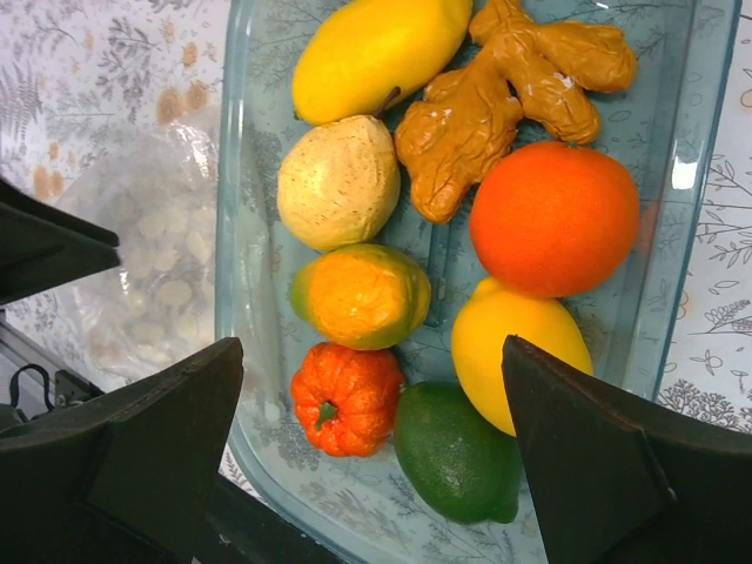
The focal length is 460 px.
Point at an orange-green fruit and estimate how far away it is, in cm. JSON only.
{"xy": [364, 294], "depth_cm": 24.8}
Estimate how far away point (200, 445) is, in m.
0.113
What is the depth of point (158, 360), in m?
0.488
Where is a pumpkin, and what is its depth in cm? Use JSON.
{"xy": [346, 388], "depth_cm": 28.7}
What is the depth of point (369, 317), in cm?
24.9
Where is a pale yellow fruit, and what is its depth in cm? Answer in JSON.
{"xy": [337, 181], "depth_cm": 25.7}
